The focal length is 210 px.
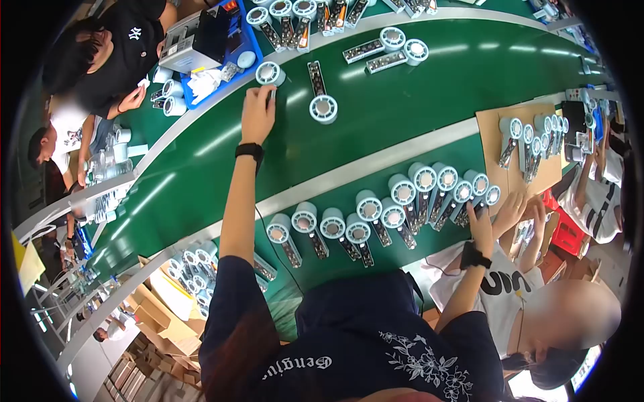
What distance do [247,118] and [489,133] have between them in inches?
24.39

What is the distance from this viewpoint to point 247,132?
0.391m

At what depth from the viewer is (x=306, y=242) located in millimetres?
533

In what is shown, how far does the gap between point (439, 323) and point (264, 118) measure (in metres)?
0.599

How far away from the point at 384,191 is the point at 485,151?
0.329 meters

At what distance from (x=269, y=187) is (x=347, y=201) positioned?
22.3 cm

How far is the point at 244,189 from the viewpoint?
37.1 cm

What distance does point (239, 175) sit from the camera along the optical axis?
371mm

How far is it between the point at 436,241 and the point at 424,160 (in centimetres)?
22.9

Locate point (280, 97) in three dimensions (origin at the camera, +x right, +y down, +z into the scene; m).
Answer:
(-0.122, -0.288, 0.502)

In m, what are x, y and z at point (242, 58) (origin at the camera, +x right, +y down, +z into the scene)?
(-0.203, -0.357, 0.386)

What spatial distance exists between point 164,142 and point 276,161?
394 mm

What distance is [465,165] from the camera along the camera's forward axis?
441mm

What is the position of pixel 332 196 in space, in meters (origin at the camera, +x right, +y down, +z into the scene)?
(0.020, -0.015, 0.511)

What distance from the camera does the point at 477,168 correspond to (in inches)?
17.22

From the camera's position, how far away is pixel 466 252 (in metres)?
0.398

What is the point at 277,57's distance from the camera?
1.361 feet

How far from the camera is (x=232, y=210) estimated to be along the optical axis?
0.349 m
